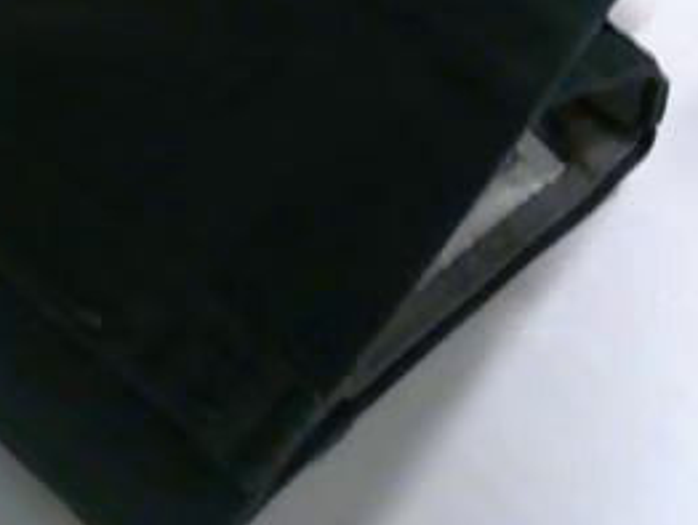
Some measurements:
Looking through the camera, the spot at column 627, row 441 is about 0.201 m away.
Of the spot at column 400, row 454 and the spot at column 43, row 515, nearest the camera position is the spot at column 43, row 515.
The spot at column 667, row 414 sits 0.211 m from the camera.
